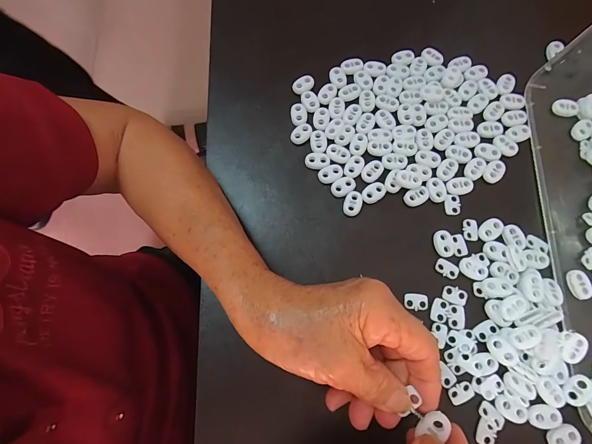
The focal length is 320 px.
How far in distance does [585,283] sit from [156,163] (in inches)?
13.50

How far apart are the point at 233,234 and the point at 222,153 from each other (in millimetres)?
118

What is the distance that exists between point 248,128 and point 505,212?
243 mm

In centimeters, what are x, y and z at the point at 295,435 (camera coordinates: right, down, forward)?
(0.0, 18.9, 28.4)

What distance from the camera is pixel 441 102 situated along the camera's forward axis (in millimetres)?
302

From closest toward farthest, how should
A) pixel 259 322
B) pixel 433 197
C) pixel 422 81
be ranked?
pixel 259 322
pixel 433 197
pixel 422 81

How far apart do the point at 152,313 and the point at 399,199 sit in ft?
0.89

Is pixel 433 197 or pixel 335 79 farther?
pixel 335 79

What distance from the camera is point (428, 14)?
385 millimetres

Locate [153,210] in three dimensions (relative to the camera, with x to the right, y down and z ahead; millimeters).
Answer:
(-108, -9, 244)

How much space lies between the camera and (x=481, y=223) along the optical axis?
0.27m

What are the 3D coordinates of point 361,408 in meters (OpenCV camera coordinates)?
(0.041, 0.118, 0.203)

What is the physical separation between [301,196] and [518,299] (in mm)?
191

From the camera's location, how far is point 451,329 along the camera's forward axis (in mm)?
254

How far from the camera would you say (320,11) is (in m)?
0.33

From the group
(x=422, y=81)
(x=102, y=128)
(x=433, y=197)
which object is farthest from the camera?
(x=422, y=81)

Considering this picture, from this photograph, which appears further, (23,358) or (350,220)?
(350,220)

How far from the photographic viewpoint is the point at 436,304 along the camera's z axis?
259 mm

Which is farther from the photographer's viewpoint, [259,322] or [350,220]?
[350,220]

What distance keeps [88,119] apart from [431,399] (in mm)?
301

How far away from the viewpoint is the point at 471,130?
296 millimetres

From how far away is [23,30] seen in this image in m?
0.58

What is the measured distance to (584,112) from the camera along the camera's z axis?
292mm
